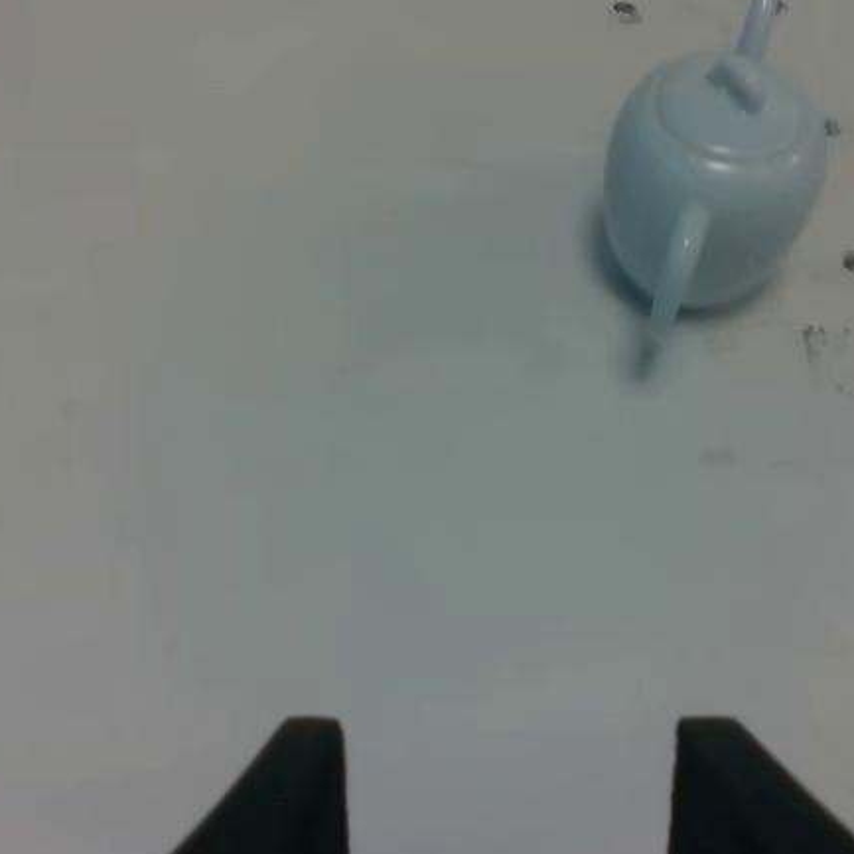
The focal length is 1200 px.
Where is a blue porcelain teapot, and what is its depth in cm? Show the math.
Location: (714, 172)
Endpoints: (637, 87), (779, 264)
Size in pixels = sqrt((779 - 637)^2 + (264 - 87)^2) = 227 px
True size ≈ 7.0 cm
Distance from the camera = focal length * true size / size in pixels = 1200 * 7.0 / 227 = 37.0 cm
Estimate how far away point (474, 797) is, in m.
0.317
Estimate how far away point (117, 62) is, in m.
0.464
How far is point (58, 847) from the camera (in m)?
0.308
